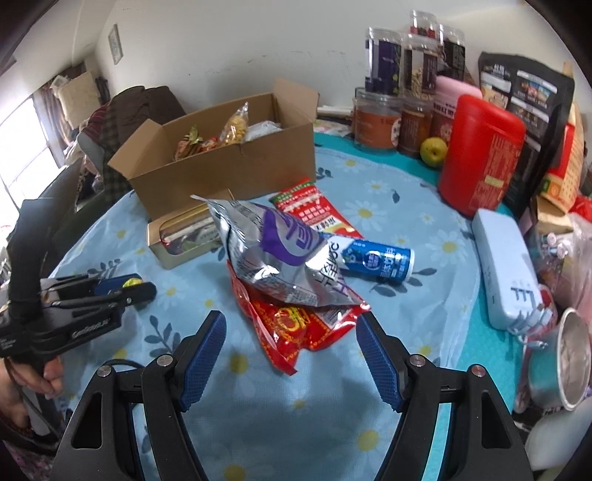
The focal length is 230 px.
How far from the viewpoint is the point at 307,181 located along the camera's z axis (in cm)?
28.2

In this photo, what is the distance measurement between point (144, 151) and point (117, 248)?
0.150m

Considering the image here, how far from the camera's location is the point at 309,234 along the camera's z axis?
0.466ft

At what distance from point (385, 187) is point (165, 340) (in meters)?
0.313

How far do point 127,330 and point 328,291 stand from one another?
7.95 inches

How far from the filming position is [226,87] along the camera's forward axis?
702mm

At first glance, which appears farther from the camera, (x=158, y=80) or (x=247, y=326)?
(x=158, y=80)

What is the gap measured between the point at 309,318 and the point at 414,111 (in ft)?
1.203

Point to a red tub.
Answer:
(481, 155)

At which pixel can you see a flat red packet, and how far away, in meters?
(315, 211), 0.246 meters

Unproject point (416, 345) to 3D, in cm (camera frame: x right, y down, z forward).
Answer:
(9.4, 7.0, 14.5)

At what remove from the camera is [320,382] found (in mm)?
143

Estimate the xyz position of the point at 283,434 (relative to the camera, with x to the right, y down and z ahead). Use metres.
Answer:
(-0.006, 0.124, 0.119)

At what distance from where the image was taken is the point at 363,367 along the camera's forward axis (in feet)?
0.475

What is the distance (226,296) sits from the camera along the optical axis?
0.198 meters

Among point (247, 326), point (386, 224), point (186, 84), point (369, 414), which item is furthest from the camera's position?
point (186, 84)

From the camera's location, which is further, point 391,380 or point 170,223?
point 170,223

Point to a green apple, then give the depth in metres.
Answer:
(433, 152), 0.296 metres

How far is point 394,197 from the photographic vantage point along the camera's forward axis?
0.877 ft

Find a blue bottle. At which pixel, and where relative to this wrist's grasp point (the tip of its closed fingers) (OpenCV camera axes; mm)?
(377, 261), offset (68, -30, 46)

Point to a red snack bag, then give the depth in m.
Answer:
(292, 329), 0.146 m

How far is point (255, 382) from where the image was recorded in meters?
0.147
